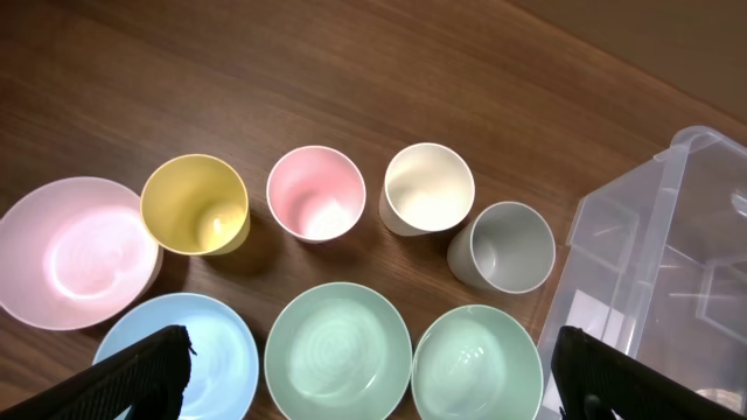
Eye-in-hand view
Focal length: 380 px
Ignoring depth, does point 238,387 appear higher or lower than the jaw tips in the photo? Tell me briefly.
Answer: Point 238,387 is lower in the photo.
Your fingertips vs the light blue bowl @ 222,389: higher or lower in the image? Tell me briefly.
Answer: In the image, the fingertips appear higher than the light blue bowl @ 222,389.
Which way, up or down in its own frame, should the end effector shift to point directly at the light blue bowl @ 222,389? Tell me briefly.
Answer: You'd move down.
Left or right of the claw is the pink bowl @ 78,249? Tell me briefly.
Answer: Left, I think.
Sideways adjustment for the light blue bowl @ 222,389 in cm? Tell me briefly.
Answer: 13.1 cm to the left or so.
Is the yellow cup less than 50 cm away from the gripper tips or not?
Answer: yep
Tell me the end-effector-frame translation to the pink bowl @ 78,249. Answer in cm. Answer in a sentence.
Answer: Move the gripper 26.2 cm to the left, 10.4 cm down and 21.3 cm forward.
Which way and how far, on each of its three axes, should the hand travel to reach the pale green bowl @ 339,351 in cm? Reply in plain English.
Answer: 3.2 cm to the left, 19.7 cm down and 18.5 cm forward, relative to the hand.
